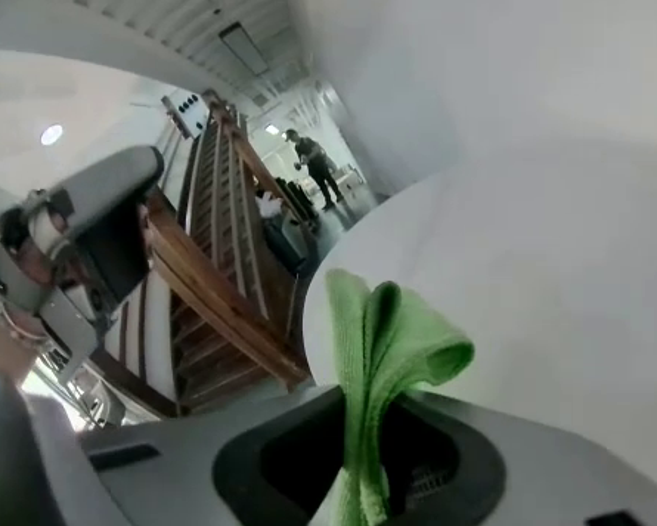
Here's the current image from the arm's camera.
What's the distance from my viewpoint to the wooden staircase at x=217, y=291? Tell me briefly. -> That's 97.8cm.
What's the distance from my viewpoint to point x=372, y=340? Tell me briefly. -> That's 9.5cm.
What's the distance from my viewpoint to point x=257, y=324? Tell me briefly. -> That's 111.7cm.
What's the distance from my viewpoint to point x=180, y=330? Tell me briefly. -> That's 199.8cm.
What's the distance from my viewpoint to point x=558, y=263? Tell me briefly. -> That's 13.6cm.
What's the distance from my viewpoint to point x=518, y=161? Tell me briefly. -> That's 29.9cm.
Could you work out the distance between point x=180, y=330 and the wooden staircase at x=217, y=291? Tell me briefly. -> It comes to 149.4cm.
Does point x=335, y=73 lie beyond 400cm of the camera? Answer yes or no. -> no
